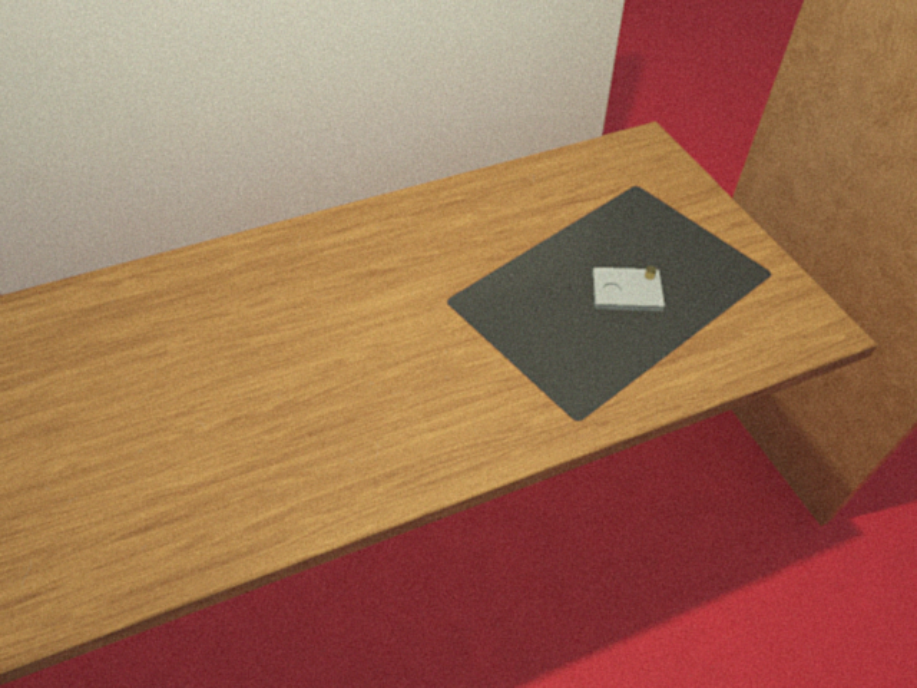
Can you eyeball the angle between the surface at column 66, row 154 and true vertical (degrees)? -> 0
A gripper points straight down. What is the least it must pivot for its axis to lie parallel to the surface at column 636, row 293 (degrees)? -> 90
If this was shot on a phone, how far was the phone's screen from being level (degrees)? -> 39
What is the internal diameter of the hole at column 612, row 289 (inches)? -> 1
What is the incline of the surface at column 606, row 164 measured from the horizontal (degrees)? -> 0
